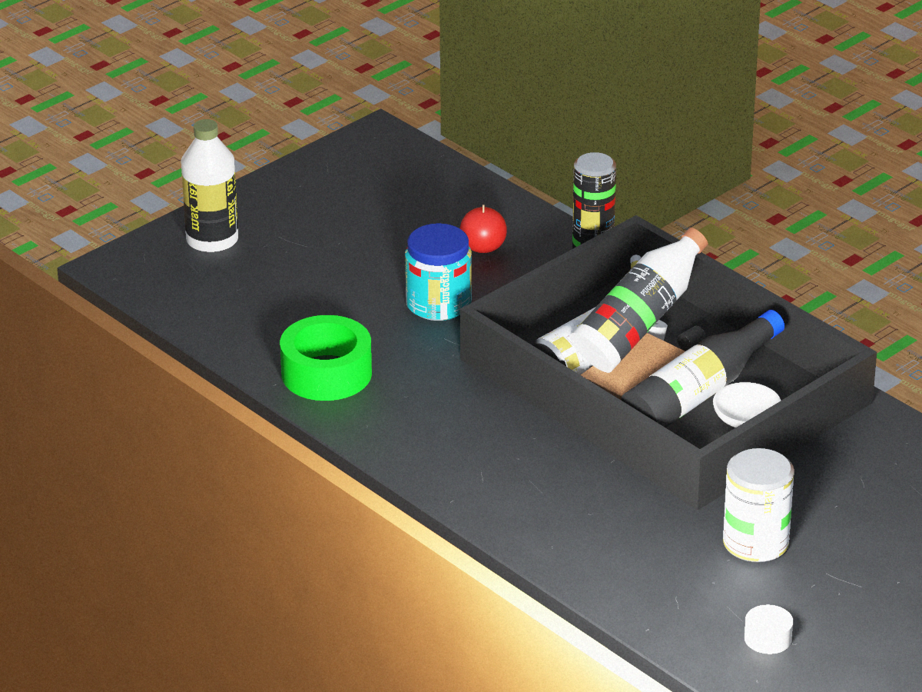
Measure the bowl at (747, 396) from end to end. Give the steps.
True size ≈ 6.9 cm
Opposite edges: (717, 414), (765, 386)
Size in the image = √((765 - 717)² + (414 - 386)²) = 56 px
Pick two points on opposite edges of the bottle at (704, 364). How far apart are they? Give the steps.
True size ≈ 5.9 cm
Opposite edges: (693, 347), (721, 388)
Size in the image = √((721 - 693)² + (388 - 347)²) = 50 px
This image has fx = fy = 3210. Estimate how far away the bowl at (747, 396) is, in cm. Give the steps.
Depth = focal length × true size / size in the image = 3210 × 6.9 / 56 = 395.5 cm
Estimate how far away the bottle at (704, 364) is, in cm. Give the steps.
Depth = focal length × true size / size in the image = 3210 × 5.9 / 50 = 378.8 cm
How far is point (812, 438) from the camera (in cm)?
377.4
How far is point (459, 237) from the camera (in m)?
3.95
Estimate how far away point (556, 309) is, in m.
3.98
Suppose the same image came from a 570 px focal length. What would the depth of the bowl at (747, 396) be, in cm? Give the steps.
Depth = focal length × true size / size in the image = 570 × 6.9 / 56 = 70.2 cm
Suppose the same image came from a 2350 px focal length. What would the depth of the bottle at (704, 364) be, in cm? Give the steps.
Depth = focal length × true size / size in the image = 2350 × 5.9 / 50 = 277.3 cm
